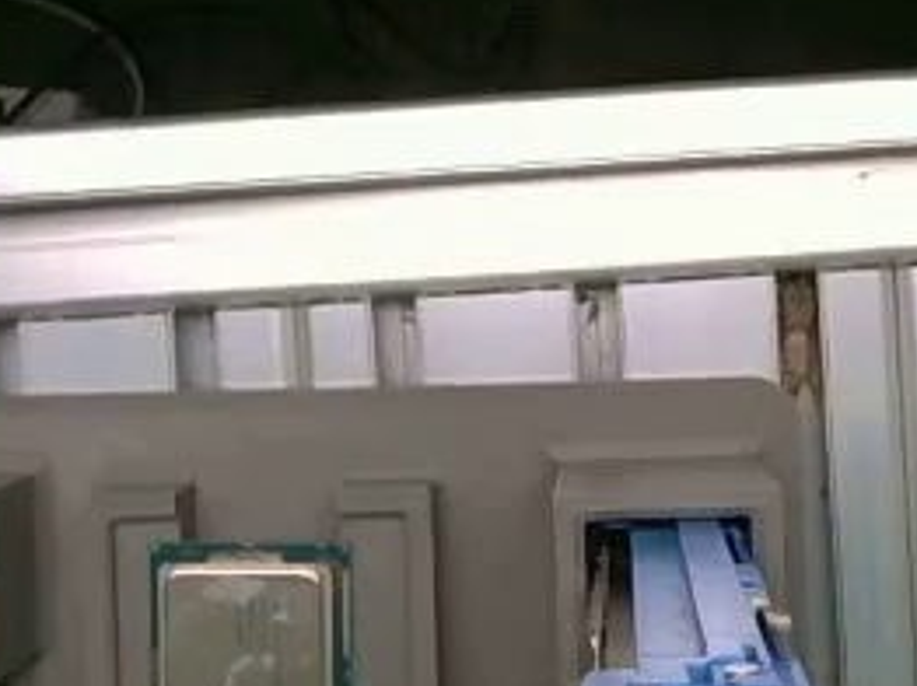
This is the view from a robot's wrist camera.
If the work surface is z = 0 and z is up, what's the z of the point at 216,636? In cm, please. 2.1
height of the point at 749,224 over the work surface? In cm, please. 0.0
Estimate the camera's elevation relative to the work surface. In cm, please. 27.5
